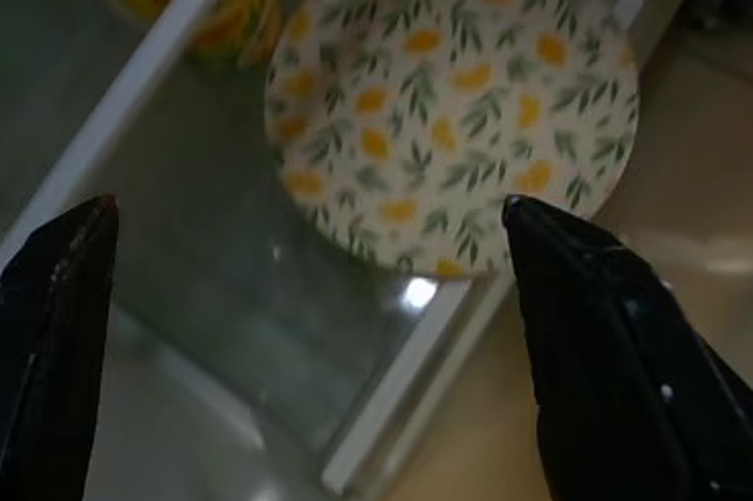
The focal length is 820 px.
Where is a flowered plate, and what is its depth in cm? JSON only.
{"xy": [455, 107], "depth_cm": 28.0}
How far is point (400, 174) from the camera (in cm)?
27.9
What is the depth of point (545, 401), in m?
0.096
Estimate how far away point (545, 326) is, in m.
0.095
